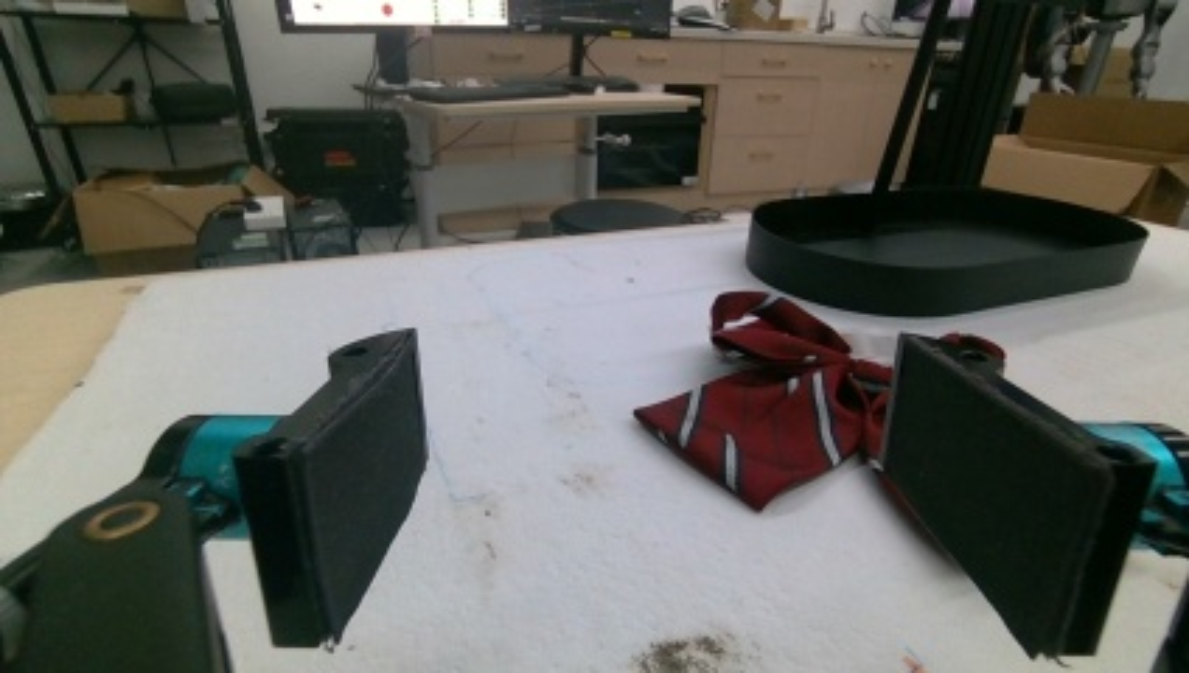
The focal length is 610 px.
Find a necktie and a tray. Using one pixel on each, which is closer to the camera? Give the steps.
Necktie: at (766, 427), depth: about 22.7 cm
Tray: at (946, 250), depth: about 46.3 cm
Comparison: 22.7 < 46.3
Closer: necktie
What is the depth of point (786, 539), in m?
0.186
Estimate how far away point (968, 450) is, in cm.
8.1
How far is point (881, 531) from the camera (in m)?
0.190
